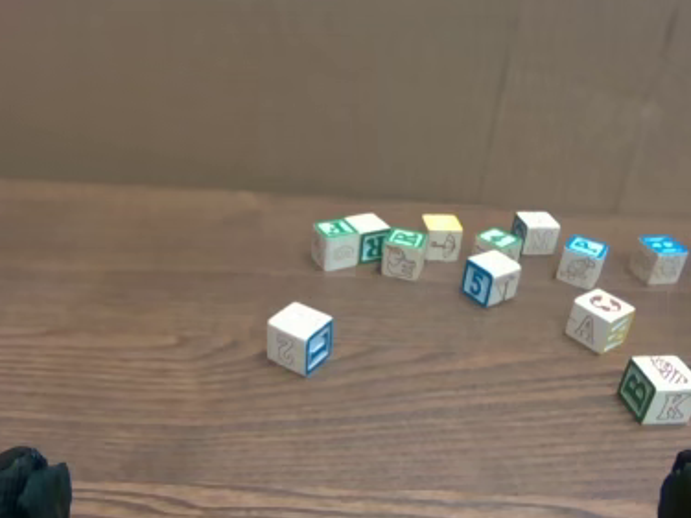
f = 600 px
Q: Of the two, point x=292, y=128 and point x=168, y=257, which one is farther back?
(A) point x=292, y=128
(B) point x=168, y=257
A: A
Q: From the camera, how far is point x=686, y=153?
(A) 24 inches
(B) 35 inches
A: A
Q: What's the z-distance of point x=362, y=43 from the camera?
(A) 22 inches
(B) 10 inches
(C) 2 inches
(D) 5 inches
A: A
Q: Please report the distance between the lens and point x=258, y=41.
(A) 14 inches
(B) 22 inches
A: B
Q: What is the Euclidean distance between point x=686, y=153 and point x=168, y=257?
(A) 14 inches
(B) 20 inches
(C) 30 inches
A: B
